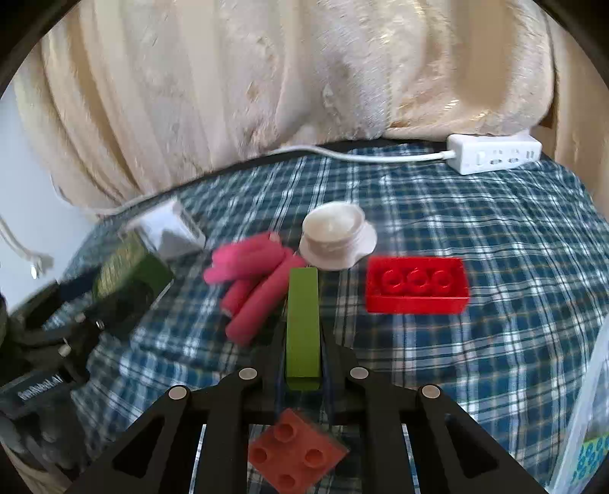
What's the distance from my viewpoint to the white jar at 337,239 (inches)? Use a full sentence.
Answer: Seen from the camera, the white jar at 337,239 lies at a depth of 7 in.
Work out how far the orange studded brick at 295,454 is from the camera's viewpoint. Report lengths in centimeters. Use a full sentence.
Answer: In camera coordinates, the orange studded brick at 295,454 has a depth of 7 cm.
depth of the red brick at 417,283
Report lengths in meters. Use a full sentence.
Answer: The estimated depth of the red brick at 417,283 from the camera is 0.13 m.
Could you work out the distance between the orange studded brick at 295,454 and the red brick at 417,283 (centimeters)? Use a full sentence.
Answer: The red brick at 417,283 lies at a distance from the orange studded brick at 295,454 of about 11 cm.
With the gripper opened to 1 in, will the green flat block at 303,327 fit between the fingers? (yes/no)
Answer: yes
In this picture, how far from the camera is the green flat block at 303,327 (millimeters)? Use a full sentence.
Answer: The green flat block at 303,327 appears at a camera distance of 102 mm.
